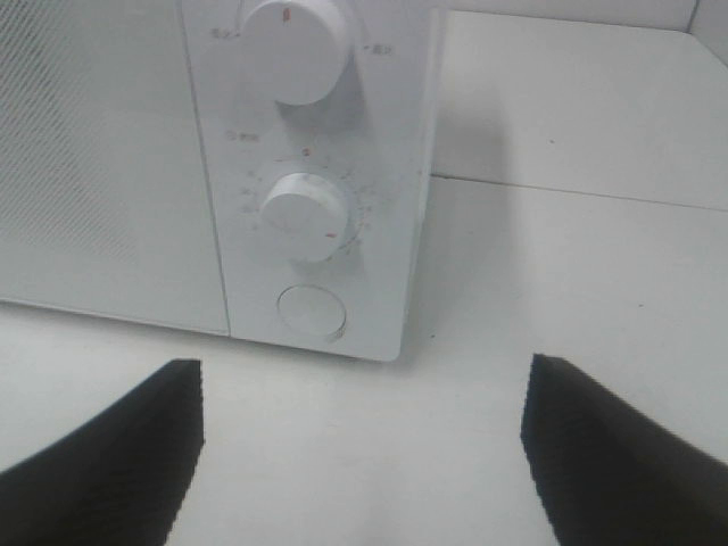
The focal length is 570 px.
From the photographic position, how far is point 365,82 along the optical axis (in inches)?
8.48

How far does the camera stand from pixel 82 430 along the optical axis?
0.278 ft

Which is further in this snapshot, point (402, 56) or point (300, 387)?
point (300, 387)

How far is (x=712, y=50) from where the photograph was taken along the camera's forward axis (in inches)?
33.74

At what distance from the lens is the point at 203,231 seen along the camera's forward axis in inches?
10.70

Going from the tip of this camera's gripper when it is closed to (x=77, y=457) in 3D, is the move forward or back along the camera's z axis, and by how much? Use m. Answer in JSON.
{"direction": "back", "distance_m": 0.042}

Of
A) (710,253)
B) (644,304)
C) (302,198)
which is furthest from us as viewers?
(710,253)

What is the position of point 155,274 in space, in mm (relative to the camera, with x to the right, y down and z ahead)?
(-107, 12, 295)

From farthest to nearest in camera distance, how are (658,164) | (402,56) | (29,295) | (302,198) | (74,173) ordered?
(658,164) > (29,295) > (74,173) > (302,198) > (402,56)

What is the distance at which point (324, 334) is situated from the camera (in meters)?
0.297

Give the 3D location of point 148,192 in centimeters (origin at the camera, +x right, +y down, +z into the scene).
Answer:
(-10.0, -2.7, 26.5)

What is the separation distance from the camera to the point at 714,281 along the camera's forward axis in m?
0.412

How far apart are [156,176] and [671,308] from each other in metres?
0.333

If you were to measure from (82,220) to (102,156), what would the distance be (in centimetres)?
4.2

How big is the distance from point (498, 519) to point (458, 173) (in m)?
0.322

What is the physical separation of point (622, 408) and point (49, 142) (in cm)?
25.8

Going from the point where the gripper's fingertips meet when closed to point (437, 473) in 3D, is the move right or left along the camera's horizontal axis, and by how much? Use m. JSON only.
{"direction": "right", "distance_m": 0.035}

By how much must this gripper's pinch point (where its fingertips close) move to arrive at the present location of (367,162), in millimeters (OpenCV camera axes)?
(2, -68, 114)

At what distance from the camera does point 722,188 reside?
0.521 m

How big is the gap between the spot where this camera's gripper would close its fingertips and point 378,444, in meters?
0.173

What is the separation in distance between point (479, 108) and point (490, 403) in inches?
16.39

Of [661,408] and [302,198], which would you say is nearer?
[302,198]

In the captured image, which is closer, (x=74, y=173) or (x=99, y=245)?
(x=74, y=173)

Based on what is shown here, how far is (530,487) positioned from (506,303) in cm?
13.3

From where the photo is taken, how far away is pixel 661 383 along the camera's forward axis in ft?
1.075

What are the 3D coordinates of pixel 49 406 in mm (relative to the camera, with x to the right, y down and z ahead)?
(-157, 78, 287)

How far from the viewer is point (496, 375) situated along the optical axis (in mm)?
323
